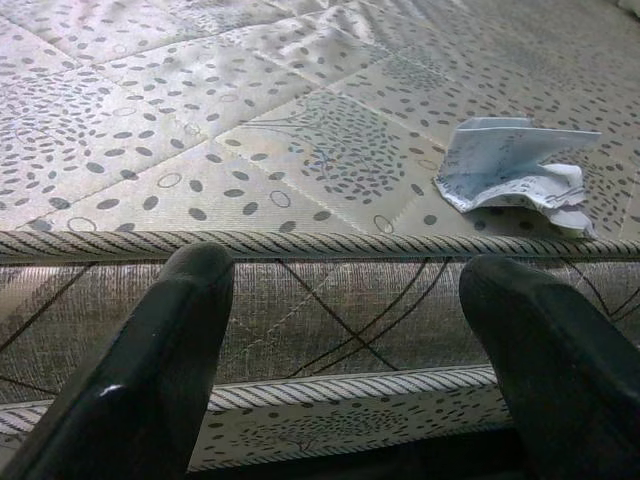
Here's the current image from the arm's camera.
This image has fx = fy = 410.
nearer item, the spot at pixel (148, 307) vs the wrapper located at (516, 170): the spot at pixel (148, 307)
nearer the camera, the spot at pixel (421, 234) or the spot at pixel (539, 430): the spot at pixel (539, 430)
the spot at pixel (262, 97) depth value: 25.3 cm
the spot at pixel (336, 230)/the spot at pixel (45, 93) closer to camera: the spot at pixel (336, 230)
